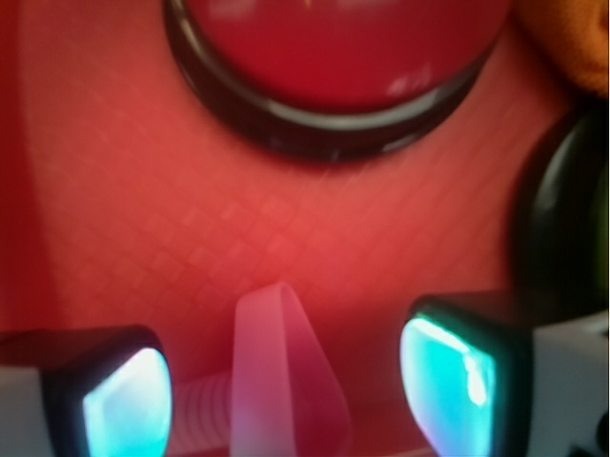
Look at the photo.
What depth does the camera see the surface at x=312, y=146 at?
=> 8.1 cm
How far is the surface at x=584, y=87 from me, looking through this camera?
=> 7.8 cm
